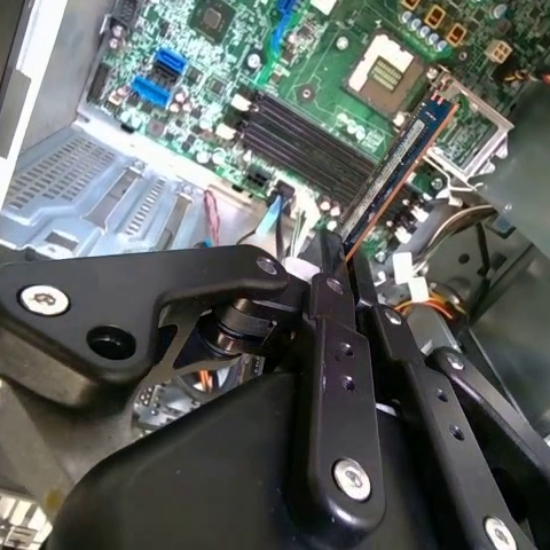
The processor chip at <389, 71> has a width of 4.1 cm.
